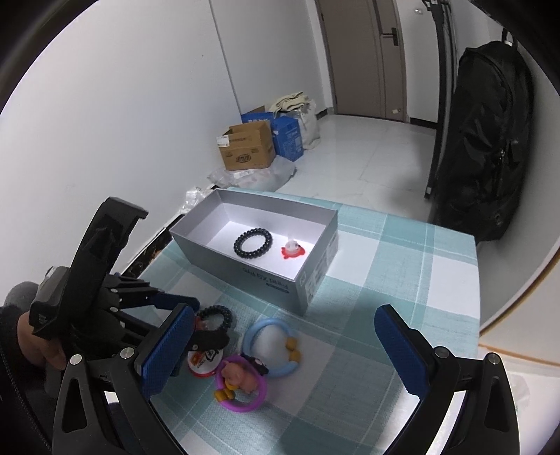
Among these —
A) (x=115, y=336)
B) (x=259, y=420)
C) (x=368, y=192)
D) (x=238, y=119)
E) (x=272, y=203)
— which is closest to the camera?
(x=115, y=336)

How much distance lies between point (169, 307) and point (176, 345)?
14.7 cm

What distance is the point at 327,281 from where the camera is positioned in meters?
0.23

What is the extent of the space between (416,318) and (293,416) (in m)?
0.14

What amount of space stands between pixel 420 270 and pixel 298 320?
148 millimetres

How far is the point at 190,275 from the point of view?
0.27m

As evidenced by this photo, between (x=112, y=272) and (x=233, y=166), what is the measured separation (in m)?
0.85

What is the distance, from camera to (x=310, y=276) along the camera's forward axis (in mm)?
190

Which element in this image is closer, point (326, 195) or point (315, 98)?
point (326, 195)

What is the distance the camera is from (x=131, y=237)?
84.3cm

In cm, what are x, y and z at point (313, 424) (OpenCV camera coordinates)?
(2.2, 14.7, 12.8)

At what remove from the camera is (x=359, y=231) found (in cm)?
27.3

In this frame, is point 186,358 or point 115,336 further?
point 186,358

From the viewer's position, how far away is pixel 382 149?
4.420 feet

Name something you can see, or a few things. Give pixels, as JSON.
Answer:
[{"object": "purple ring", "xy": [242, 387]}]

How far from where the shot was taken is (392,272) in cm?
21.8

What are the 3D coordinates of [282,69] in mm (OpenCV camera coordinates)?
(-25, -1393, 1326)

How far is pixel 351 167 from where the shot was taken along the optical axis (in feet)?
3.97
